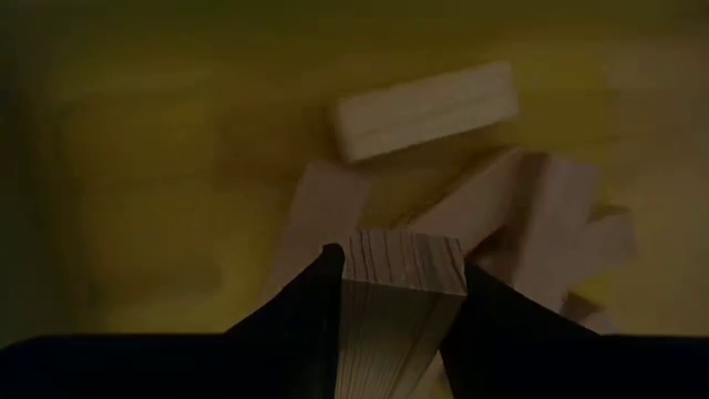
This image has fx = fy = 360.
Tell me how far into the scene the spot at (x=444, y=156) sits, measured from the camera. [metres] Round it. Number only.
0.16
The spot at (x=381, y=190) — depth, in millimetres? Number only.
154
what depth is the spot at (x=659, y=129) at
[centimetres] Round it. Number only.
18
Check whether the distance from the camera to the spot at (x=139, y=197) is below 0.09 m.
No
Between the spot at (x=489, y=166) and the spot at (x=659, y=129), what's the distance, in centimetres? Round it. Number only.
11
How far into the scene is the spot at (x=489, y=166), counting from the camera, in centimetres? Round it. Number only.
15
